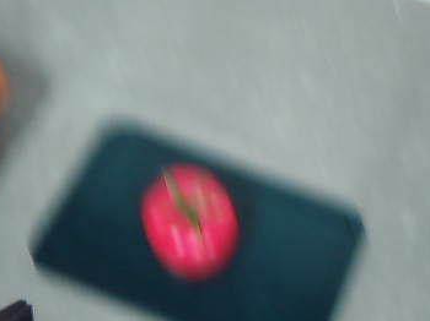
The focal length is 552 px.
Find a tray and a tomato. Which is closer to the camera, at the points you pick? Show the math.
Tray: pixel (288, 291), depth ≈ 48.1 cm
Tomato: pixel (189, 221), depth ≈ 43.2 cm
Comparison: 43.2 < 48.1
Closer to the camera: tomato
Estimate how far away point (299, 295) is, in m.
0.479
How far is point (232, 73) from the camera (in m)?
0.564
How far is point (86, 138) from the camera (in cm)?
53.0
